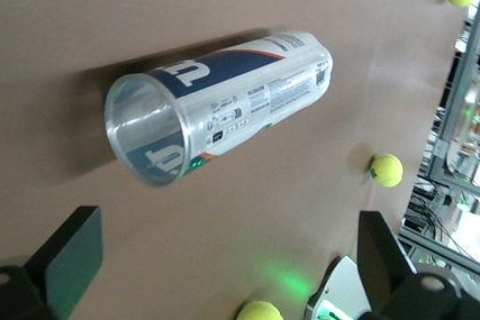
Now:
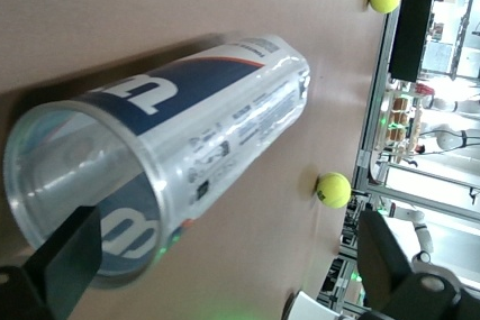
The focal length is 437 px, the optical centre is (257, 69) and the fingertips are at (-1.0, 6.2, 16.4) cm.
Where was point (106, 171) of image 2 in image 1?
[167, 118]
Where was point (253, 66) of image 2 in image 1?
[275, 58]
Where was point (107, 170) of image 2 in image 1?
[168, 118]
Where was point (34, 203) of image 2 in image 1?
[120, 131]
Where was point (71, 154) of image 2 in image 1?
[147, 104]
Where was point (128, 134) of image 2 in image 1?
[172, 97]
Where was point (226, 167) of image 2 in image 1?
[238, 125]
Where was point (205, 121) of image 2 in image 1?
[224, 94]
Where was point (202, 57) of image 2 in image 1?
[236, 49]
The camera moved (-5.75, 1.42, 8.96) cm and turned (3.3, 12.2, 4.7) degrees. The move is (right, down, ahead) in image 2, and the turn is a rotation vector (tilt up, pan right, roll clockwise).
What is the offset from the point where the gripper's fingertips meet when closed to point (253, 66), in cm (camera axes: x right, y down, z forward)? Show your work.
Match in image 1: (275, 58)
Lens distortion: small
Corrected for the turn = (275, 58) rotated by (-3.3, -12.2, -4.7) degrees = (181, 86)
Disparity in x = 181 - 253 = -72 px
Pixels from centre = 181 - 257 = -76 px
Depth = (focal length * move right - pixels from centre * move ahead) / disparity = (437 * (-5.75) - (-76) * 8.96) / (-72) = (-2512.75 - (-680.96)) / (-72) = -1831.79 / (-72) = 25.4 cm
Right of the camera = (x - centre x) * depth / focal length = (253 - 257) * 25.4 / 437 = -0.2 cm
Down from the camera = (y - centre y) * depth / focal length = (66 - 69) * 25.4 / 437 = -0.2 cm
From the fingertips = (right, down, depth) - fingertips = (-0.2, -0.2, 25.4) - (-1.0, 6.2, 16.4) = (0.8, -6.4, 9.0) cm
Between the fingers? no
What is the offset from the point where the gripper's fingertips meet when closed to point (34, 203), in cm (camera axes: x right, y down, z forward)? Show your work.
Match in image 1: (120, 131)
Lens distortion: small
Corrected for the turn = (120, 131) rotated by (-3.3, -12.2, -4.7) degrees = (14, 181)
Disparity in y = 181 - 203 = -22 px
Pixels from centre = 181 - 69 = 112 px
Depth = (focal length * move down - pixels from centre * move ahead) / disparity = (437 * 1.42 - 112 * 8.96) / (-22) = (620.54 - 1003.52) / (-22) = -382.98 / (-22) = 17.4 cm
Right of the camera = (x - centre x) * depth / focal length = (34 - 257) * 17.4 / 437 = -8.9 cm
Down from the camera = (y - centre y) * depth / focal length = (203 - 69) * 17.4 / 437 = 5.3 cm
From the fingertips = (right, down, depth) - fingertips = (-8.9, 5.3, 17.4) - (-1.0, 6.2, 16.4) = (-7.9, -0.9, 1.0) cm
Between the fingers? no
